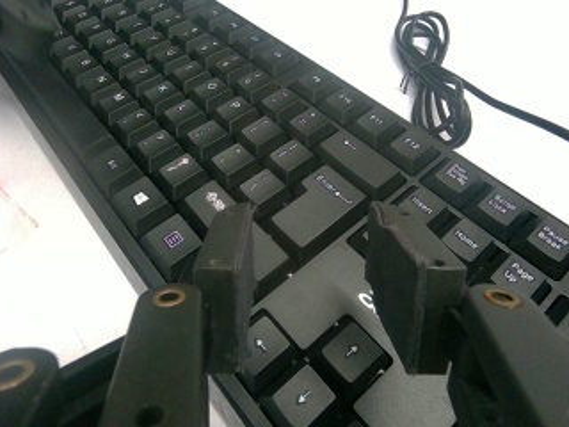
the arrow keys near x=352, y=351 camera range: 11.4 centimeters.
farther of point x=114, y=253 and point x=472, y=344: Point x=114, y=253.
point x=322, y=175 compared to point x=244, y=283, nearer: Point x=244, y=283.
viewer distance to point x=95, y=40: 21.0 centimeters.
distance from point x=322, y=175 to point x=472, y=344: 9.5 centimeters.
further back: point x=89, y=262 or point x=521, y=285: Point x=89, y=262.
estimated 3D distance, point x=114, y=253 to the arrow keys near x=352, y=351: 10.0 centimeters.
